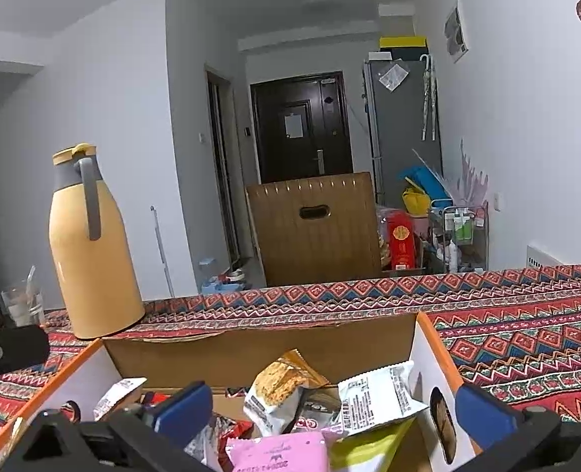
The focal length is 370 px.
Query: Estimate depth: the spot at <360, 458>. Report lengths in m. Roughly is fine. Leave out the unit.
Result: 0.2
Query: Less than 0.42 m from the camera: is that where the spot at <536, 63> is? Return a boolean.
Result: False
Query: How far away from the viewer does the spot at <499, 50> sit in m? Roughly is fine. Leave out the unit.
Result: 1.3
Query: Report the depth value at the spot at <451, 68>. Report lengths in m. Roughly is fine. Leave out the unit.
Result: 2.1
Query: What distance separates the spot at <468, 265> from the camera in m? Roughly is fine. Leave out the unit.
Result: 1.9
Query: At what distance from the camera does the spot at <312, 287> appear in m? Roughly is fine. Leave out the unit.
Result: 0.6
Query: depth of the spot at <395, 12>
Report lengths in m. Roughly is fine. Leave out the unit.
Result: 3.1
